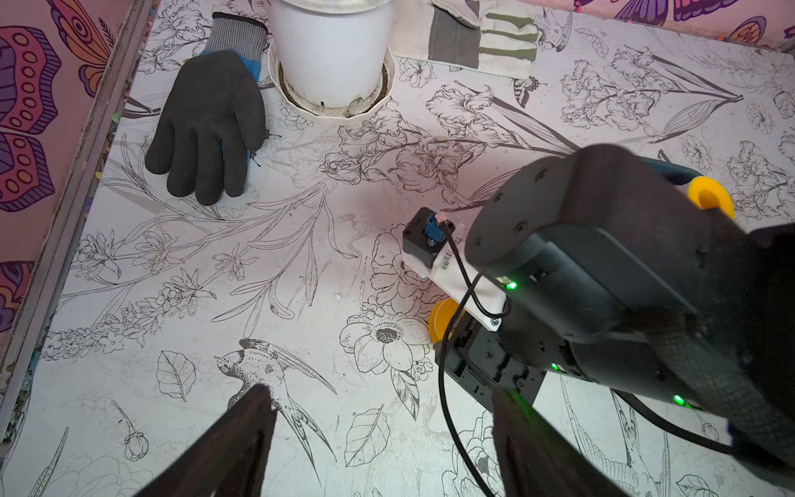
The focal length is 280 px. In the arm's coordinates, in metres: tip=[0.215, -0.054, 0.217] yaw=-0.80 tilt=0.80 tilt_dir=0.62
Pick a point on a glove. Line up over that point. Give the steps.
Glove: at (206, 128)
Spot straight below the gripper: (355, 360)
Gap right in the image ≈ -0.174 m
Gap up in the image ≈ 0.233 m
Image right, in the arm's axes = (cos(yaw), sin(yaw)) = (cos(-0.80), sin(-0.80)) = (0.697, -0.717)
Image up, in the arm's axes = (-sin(yaw), cos(yaw)) = (0.717, 0.697)
Move = gap right * image right + gap up * image up = -0.174 * (0.697, -0.717) + 0.233 * (0.717, 0.697) = (0.046, 0.287) m
Target = tip + move = (0.215, -0.054) + (0.046, 0.287) = (0.261, 0.233) m
Length of the move = sqrt(0.046^2 + 0.287^2) = 0.291 m
Lined up to begin with (within 0.02 m)? 0.291 >= 0.02, so no
